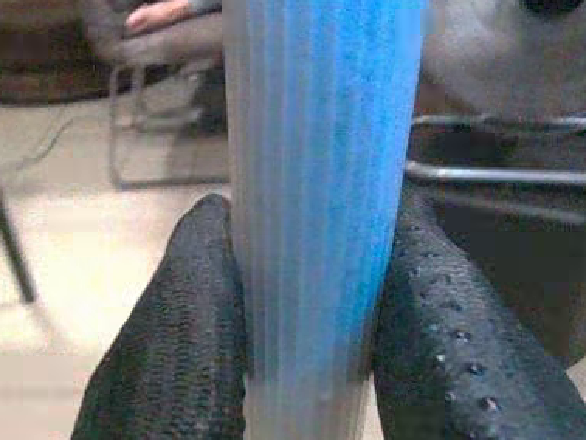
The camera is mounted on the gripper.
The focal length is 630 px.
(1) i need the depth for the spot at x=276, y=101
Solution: It's 6.5 cm away.
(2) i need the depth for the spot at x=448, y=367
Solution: It's 6.4 cm away.
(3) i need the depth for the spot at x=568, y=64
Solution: It's 98.5 cm away.
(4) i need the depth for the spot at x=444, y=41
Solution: It's 100.3 cm away.
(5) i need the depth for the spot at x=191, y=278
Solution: It's 7.3 cm away.
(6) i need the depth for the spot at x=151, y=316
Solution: It's 6.7 cm away.
